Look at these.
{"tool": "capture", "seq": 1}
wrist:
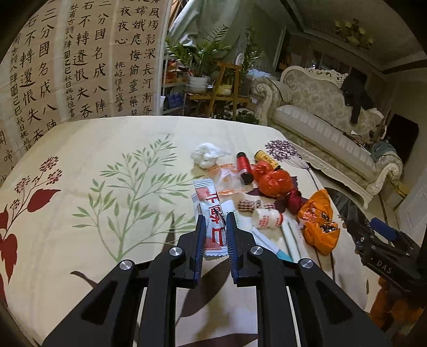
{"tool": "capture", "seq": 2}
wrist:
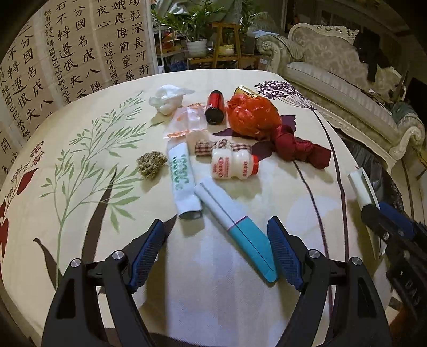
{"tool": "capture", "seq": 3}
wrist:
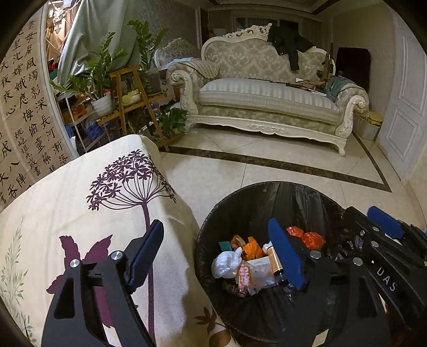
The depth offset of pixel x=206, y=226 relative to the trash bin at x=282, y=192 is -5.4 centimeters.
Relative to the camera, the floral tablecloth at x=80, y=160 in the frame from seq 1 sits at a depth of 23.6 centimeters.
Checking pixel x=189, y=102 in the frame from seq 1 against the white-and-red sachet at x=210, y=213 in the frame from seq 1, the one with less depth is the white-and-red sachet at x=210, y=213 in the frame from seq 1.
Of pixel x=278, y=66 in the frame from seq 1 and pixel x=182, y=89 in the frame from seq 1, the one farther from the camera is pixel x=278, y=66 in the frame from seq 1.
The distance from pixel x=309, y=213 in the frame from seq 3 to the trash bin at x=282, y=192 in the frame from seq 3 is 7.0 centimeters.
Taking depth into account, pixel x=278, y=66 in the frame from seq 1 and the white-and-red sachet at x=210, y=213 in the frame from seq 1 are 534.0 centimeters apart.
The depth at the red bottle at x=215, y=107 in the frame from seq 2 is 17.8 centimeters.
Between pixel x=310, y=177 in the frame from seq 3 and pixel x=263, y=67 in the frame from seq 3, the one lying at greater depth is pixel x=263, y=67 in the frame from seq 3.
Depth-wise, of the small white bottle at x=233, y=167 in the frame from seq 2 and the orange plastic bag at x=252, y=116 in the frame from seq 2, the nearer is the small white bottle.
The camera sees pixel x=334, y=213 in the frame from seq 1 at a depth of 24.5 centimeters.
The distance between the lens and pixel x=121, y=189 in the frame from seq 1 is 21.2 centimeters.
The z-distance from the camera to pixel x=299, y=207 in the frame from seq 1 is 22.0 centimeters.
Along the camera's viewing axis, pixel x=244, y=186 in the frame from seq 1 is 26.2 centimeters out.
